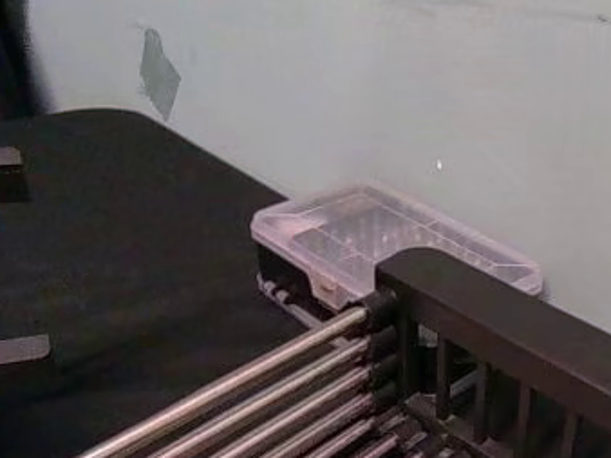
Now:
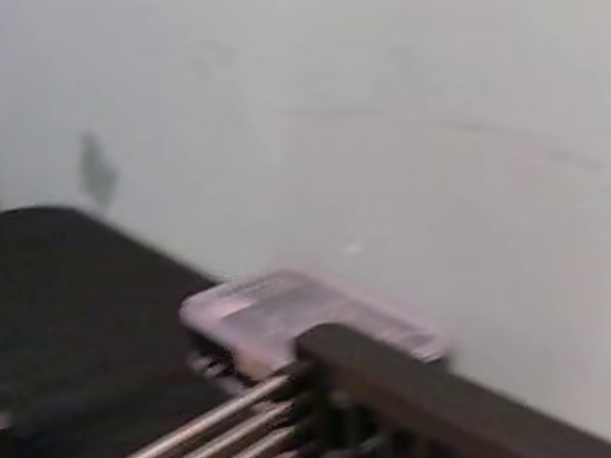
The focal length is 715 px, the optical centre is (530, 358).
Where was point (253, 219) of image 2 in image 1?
[326, 128]
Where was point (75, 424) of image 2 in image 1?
[132, 347]
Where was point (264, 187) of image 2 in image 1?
[340, 91]
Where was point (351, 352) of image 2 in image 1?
[445, 283]
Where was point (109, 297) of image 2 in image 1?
[169, 209]
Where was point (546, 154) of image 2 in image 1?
out of view
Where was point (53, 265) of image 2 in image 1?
[112, 171]
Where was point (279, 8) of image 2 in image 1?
out of view
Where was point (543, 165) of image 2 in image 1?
out of view
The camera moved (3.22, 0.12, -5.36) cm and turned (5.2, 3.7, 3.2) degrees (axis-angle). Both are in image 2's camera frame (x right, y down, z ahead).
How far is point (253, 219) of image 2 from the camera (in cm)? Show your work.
In image 1: (326, 128)
Lens distortion: small
Without the rotation = (326, 128) rotated by (-5.2, -3.7, -3.2) degrees = (270, 207)
Disparity in x = 270 - 253 = 17 px
Pixels from centre = 270 - 530 = -260 px
Depth = (focal length * move right - pixels from centre * move ahead) / disparity = (715 * 3.22 - (-260) * (-5.36)) / 17 = (2302.3 - 1393.6) / 17 = 908.7 / 17 = 53.5 cm
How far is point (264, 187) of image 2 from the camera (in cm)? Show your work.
In image 1: (340, 91)
Lens distortion: small
Without the rotation = (340, 91) rotated by (-5.2, -3.7, -3.2) degrees = (283, 170)
Disparity in x = 283 - 264 = 19 px
Pixels from centre = 283 - 530 = -247 px
Depth = (focal length * move right - pixels from centre * move ahead) / disparity = (715 * 3.22 - (-247) * (-5.36)) / 19 = (2302.3 - 1323.92) / 19 = 978.38 / 19 = 51.5 cm
